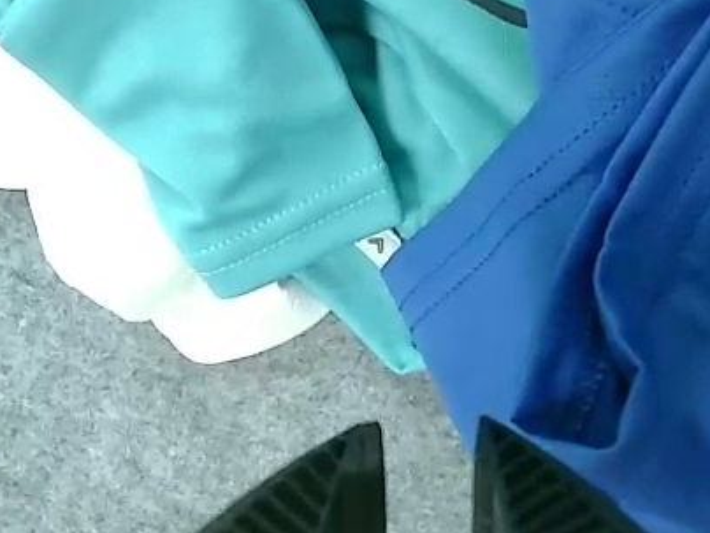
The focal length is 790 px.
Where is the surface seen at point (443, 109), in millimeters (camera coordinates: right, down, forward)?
(22, -38, 195)

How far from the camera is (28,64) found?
19.2cm

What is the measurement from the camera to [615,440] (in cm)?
13.9

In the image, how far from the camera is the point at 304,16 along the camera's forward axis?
18.2 centimetres

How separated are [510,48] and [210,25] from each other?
68mm

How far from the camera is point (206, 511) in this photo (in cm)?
25.7

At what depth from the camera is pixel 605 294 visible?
0.153 m

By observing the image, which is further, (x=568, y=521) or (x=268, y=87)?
(x=268, y=87)

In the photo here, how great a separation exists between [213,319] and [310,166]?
5.6 cm

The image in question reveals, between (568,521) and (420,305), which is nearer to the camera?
(568,521)

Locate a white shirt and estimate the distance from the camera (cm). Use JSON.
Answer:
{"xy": [27, 152], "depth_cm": 23.2}

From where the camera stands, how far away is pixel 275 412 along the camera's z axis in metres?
0.248

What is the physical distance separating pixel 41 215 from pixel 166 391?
67mm

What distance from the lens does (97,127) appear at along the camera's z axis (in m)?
0.203

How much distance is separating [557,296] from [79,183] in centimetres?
13.0

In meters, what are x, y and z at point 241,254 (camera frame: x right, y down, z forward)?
(-0.030, -0.003, 0.214)

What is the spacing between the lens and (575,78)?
16.6 centimetres

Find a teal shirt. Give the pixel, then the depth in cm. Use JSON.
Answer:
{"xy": [220, 64], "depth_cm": 18.7}

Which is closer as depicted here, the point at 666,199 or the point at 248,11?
the point at 666,199
